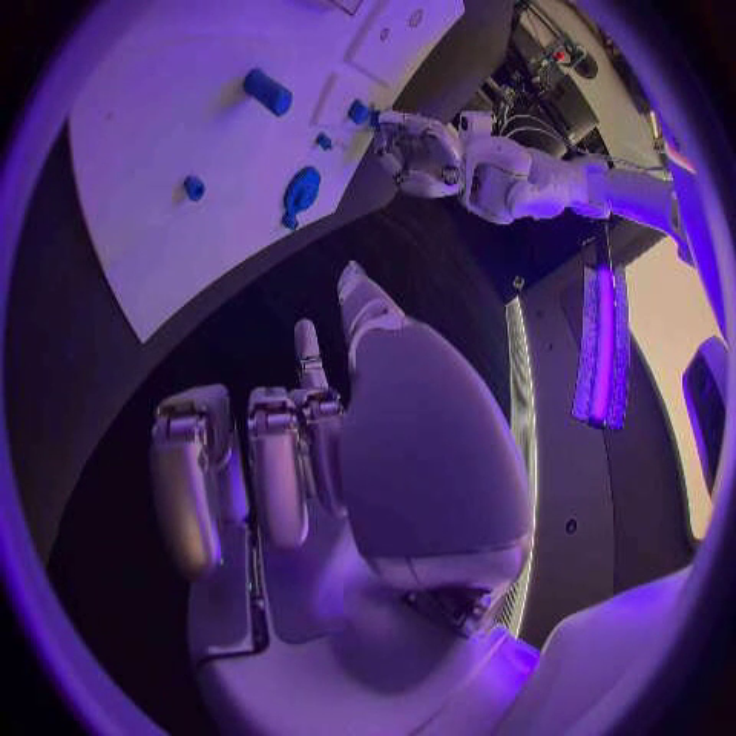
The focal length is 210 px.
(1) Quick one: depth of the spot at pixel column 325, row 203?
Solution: The estimated depth of the spot at pixel column 325, row 203 from the camera is 331 mm.
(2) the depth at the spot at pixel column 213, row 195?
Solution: The spot at pixel column 213, row 195 appears at a camera distance of 130 mm.
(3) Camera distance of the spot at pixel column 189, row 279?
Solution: The distance between the camera and the spot at pixel column 189, row 279 comes out to 173 mm.
